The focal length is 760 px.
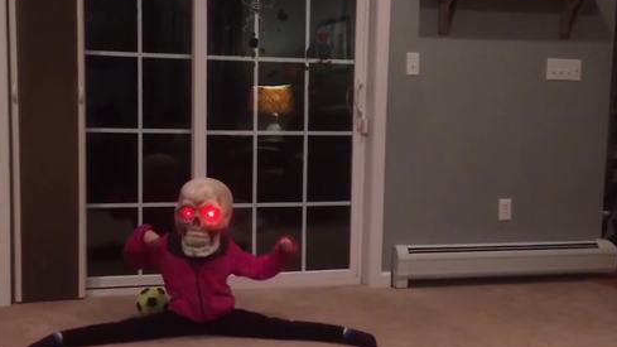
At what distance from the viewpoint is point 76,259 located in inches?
134

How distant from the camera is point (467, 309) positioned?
3504 millimetres

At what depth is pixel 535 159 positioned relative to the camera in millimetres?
4130

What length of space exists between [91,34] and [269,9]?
2.87ft

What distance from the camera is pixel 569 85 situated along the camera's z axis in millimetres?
4153

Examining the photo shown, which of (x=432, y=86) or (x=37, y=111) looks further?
(x=432, y=86)

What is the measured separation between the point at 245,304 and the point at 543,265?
1.63 metres

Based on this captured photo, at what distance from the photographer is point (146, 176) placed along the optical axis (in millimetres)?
3694

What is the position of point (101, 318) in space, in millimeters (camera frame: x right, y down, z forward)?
(-875, 613, 3180)

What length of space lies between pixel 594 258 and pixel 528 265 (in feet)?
1.32

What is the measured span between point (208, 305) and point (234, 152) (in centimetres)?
108

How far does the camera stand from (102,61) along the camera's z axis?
141 inches

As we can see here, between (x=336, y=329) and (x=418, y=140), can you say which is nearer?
(x=336, y=329)

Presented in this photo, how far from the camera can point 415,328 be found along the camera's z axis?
317 centimetres

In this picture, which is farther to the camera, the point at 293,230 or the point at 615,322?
the point at 293,230

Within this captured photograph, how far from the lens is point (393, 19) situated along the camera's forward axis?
3838 millimetres

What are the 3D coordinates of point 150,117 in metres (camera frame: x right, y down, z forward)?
(-0.77, -0.27, 3.68)

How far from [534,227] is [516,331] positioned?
1105 millimetres

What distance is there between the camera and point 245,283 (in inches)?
150

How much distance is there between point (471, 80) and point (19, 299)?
8.07 feet

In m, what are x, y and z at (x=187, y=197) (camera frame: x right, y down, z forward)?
(-0.46, 0.09, 2.89)
